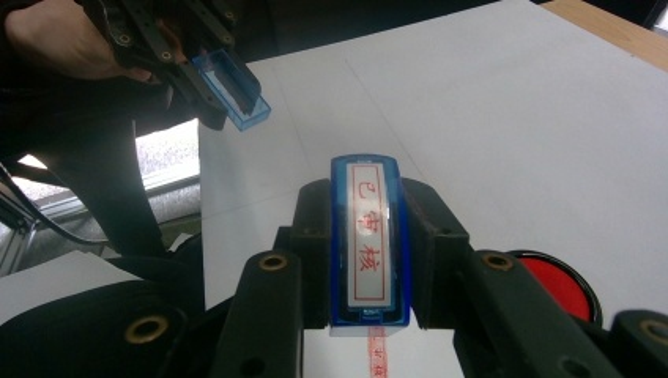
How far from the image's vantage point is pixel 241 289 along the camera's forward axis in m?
0.062

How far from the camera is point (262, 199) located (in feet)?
1.020

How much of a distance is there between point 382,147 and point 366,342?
0.184 meters

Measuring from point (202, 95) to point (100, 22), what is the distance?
0.085 metres

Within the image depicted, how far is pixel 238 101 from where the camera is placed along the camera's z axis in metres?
0.205

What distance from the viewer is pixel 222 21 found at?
0.767ft

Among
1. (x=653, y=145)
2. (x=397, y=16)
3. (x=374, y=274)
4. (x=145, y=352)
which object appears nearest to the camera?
(x=145, y=352)

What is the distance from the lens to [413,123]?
355mm

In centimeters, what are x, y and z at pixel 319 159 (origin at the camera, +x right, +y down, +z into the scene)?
(-1.4, -2.8, 33.5)

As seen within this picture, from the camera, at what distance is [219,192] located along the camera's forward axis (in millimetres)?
323

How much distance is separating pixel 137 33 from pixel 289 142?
0.577 ft

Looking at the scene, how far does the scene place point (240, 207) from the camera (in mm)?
308

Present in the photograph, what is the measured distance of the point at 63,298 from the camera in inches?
9.80

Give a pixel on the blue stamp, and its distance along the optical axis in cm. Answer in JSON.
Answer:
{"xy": [367, 237], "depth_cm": 8.7}

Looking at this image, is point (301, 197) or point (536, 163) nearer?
point (301, 197)

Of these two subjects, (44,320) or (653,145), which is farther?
(653,145)

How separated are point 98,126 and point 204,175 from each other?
0.367ft

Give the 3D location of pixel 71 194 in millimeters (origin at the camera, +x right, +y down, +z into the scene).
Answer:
(-1019, 24, 1323)
